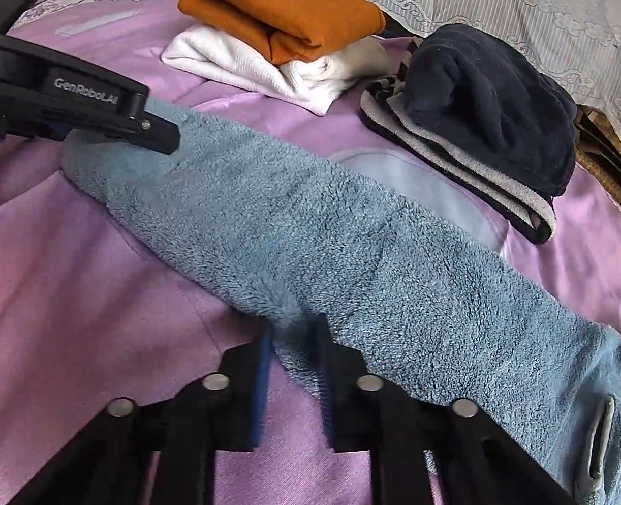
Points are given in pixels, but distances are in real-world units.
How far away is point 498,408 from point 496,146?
0.17 meters

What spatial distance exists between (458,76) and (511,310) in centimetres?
15.5

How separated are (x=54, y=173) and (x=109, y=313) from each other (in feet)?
0.35

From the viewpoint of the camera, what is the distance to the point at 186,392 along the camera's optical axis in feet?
0.23

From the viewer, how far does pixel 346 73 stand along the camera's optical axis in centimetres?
26.5

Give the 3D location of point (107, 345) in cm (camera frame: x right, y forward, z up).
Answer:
(-8.1, 10.4, -3.8)

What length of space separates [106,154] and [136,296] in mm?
91

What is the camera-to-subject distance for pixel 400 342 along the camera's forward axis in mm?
125

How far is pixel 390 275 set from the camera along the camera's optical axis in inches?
5.61

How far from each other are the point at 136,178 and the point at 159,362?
97mm

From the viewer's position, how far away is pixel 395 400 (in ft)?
0.23

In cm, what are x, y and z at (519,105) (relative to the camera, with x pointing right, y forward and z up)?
(17.2, 19.1, 11.6)

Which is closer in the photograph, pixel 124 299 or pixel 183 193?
pixel 124 299

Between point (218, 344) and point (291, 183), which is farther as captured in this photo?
point (291, 183)

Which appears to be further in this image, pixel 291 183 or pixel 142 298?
pixel 291 183

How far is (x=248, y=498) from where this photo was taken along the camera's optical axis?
8.4 centimetres

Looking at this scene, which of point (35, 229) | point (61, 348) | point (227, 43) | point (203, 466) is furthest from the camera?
point (227, 43)

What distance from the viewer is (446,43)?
0.627ft

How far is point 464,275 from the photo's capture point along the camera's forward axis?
0.499ft

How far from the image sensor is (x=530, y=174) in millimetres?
194

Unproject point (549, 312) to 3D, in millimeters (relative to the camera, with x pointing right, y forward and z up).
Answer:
(150, 151, -38)

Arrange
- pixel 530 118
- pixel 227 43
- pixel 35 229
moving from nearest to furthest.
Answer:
1. pixel 35 229
2. pixel 530 118
3. pixel 227 43

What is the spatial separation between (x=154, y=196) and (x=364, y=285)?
110 millimetres
